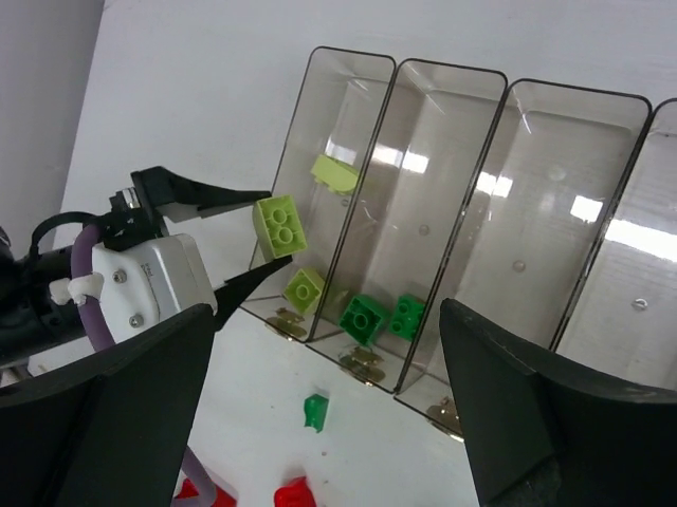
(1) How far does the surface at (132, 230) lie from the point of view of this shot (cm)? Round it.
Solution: Depth: 23 cm.
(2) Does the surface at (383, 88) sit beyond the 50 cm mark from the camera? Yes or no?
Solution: No.
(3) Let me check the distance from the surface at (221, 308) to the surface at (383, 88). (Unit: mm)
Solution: They're about 236 mm apart.
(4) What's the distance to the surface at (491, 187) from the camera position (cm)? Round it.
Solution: About 32 cm from the camera.
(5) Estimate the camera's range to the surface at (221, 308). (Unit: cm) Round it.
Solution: The surface at (221, 308) sits about 25 cm away.
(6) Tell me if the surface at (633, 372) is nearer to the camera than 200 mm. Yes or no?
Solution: No.
